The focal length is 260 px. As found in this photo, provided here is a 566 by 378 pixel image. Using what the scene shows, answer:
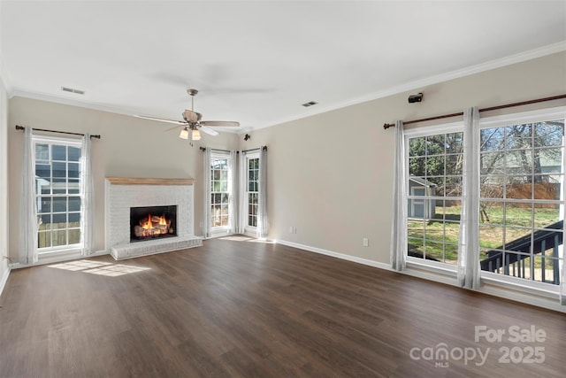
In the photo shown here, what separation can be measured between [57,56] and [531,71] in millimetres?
5634

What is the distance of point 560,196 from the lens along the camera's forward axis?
3.06m

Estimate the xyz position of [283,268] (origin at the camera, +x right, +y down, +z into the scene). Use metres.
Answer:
(0.01, 1.32, 4.36)

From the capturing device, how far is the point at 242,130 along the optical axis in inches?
285

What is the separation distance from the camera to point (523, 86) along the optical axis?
3.16 metres

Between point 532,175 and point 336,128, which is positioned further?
point 336,128

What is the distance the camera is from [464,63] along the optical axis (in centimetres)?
338

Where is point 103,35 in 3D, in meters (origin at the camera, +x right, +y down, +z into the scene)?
(-1.87, -1.59, 2.74)

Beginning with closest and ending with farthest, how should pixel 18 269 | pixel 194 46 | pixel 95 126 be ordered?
pixel 194 46 < pixel 18 269 < pixel 95 126

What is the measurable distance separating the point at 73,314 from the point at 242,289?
1.83m

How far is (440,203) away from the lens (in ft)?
13.0

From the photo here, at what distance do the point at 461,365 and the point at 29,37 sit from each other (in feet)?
16.6

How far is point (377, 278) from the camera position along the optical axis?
12.8 feet

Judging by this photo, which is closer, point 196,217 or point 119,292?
point 119,292

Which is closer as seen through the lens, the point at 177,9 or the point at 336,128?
the point at 177,9

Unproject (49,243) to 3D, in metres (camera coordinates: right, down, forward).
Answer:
(-4.22, 0.99, 4.76)

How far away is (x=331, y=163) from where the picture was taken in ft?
17.0

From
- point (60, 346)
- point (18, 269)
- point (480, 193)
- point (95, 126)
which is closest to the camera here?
point (60, 346)

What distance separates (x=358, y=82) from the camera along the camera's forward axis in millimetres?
4031

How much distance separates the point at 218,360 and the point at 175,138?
17.0ft

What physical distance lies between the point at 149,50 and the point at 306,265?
12.5ft

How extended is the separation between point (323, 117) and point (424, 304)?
3692 millimetres

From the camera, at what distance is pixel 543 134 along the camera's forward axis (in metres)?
3.15
